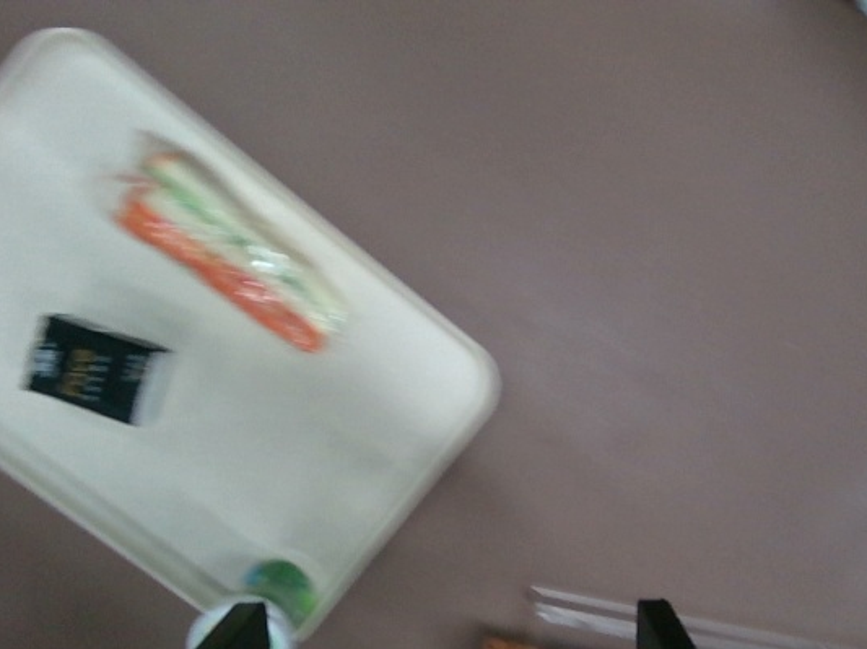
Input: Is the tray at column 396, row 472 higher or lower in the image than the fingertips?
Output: In the image, the tray at column 396, row 472 appears higher than the fingertips.
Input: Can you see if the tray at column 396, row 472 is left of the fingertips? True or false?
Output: True.
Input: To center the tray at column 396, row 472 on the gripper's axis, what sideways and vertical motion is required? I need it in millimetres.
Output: Go 64 millimeters left and 41 millimeters down.
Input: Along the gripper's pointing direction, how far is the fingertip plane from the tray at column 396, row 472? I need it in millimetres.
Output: Roughly 285 millimeters ahead of the tips.
